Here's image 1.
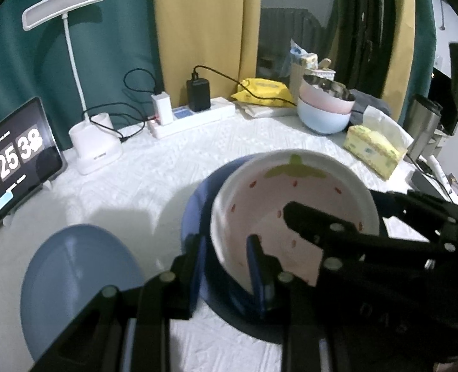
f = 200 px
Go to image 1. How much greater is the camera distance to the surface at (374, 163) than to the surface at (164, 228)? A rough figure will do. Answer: 63 mm
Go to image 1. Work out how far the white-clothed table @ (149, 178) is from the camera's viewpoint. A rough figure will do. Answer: 282 mm
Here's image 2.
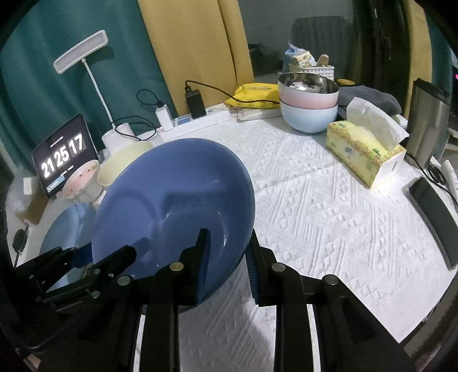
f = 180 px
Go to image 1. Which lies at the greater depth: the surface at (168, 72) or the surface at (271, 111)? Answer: the surface at (271, 111)
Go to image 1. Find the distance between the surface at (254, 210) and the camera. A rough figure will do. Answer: 163 mm
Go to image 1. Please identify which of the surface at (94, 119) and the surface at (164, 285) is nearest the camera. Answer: the surface at (164, 285)
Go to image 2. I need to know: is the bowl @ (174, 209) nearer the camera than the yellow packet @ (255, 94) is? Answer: yes
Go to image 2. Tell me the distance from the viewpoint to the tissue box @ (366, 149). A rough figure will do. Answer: 178 mm
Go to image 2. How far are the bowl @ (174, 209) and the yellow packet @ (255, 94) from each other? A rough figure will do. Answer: 317 mm
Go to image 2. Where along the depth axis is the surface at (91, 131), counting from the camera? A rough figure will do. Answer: 431 mm
